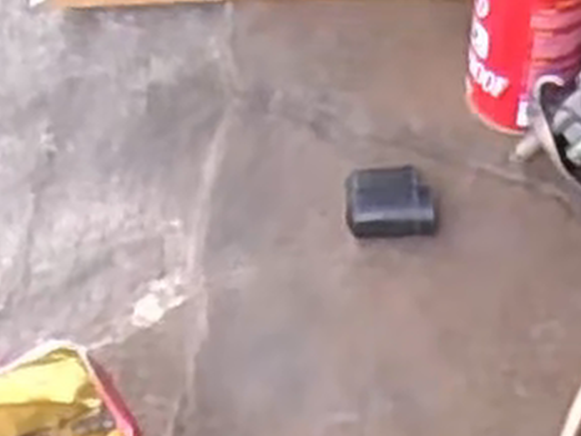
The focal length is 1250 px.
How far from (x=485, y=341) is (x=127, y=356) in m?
0.179

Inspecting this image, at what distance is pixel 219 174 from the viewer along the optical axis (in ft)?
2.290

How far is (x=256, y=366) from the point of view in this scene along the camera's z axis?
621mm

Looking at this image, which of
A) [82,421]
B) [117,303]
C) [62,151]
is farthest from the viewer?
[62,151]

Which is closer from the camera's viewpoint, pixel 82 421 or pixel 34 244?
pixel 82 421

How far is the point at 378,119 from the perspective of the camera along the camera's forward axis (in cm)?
72.4

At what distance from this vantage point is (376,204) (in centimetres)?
65.1

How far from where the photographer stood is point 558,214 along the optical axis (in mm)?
673

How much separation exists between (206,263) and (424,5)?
236 mm

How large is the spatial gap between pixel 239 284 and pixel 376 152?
0.392ft

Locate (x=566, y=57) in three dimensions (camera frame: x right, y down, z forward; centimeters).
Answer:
(14.7, -8.6, 65.7)

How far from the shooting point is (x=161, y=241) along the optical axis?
69.1cm

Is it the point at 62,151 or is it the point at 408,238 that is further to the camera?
the point at 62,151

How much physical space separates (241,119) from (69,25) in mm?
156

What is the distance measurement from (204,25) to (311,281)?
219mm

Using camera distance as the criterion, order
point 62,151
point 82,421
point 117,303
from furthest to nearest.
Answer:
point 62,151 → point 117,303 → point 82,421

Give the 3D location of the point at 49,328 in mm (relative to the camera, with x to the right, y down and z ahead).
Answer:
(-125, 58, 675)

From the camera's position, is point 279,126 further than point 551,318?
Yes

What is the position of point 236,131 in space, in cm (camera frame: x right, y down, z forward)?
(-3.0, -4.9, 71.8)

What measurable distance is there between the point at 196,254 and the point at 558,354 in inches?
7.96

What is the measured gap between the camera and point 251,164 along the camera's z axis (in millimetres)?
704

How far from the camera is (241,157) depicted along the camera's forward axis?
0.707m

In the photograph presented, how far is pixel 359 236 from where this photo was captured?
2.156ft
